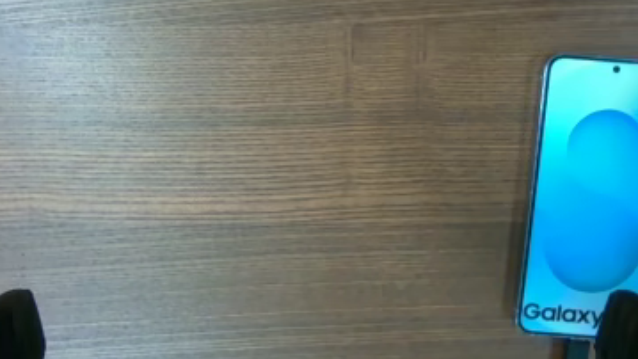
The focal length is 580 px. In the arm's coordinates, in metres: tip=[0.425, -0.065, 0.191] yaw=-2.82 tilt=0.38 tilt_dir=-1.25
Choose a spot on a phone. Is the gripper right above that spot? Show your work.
Phone: pixel (612, 98)
Where the gripper would land: (325, 154)
Offset right in the image ≈ 0.143 m
Offset up in the image ≈ 0.030 m
Image right, in the arm's axes = (cos(yaw), sin(yaw)) = (cos(-2.82), sin(-2.82)) = (-0.949, -0.316)
Image up, in the arm's axes = (-sin(yaw), cos(yaw)) = (0.316, -0.949)
Move = offset right · image right + offset up · image up = 0.143 · (-0.949, -0.316) + 0.030 · (0.316, -0.949) = (-0.126, -0.074) m
New position = tip + move = (0.425, -0.065) + (-0.126, -0.074) = (0.299, -0.139) m
Length of the move = √((-0.126)² + (-0.074)²) = 0.146 m
Lined up (within 0.02 m)? 0.146 ≥ 0.02, so no
